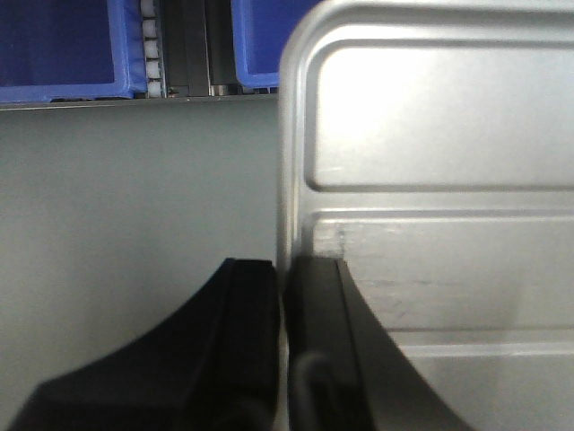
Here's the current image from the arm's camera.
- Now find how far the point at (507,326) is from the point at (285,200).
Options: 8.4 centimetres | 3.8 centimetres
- 8.4 centimetres
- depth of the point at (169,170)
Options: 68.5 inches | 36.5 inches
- 36.5 inches
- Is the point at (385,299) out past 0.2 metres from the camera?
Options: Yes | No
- No
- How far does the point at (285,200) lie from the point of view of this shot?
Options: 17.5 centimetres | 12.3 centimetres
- 12.3 centimetres
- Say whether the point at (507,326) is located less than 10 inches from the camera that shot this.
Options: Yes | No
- Yes
